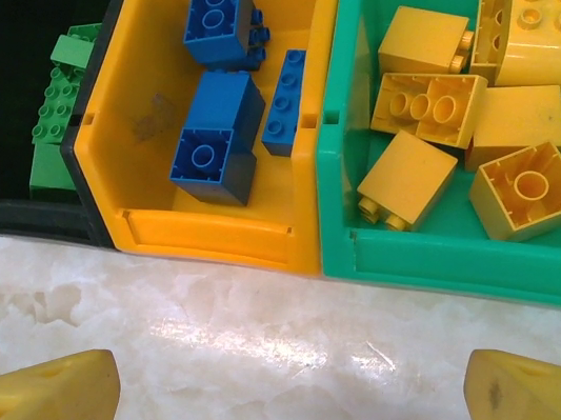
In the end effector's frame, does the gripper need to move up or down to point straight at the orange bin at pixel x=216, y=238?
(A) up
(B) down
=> (B) down
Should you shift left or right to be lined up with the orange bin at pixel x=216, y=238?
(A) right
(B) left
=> (B) left
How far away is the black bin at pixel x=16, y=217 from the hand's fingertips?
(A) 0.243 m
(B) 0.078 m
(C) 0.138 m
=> (A) 0.243 m
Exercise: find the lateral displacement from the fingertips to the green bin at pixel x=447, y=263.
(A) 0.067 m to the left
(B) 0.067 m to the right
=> (B) 0.067 m to the right
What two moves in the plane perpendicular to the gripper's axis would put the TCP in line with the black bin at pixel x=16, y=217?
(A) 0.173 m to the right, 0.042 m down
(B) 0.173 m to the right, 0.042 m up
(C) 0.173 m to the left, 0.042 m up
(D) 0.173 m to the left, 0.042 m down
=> (D) 0.173 m to the left, 0.042 m down
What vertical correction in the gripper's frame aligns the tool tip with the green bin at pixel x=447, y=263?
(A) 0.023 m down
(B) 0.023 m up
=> (A) 0.023 m down
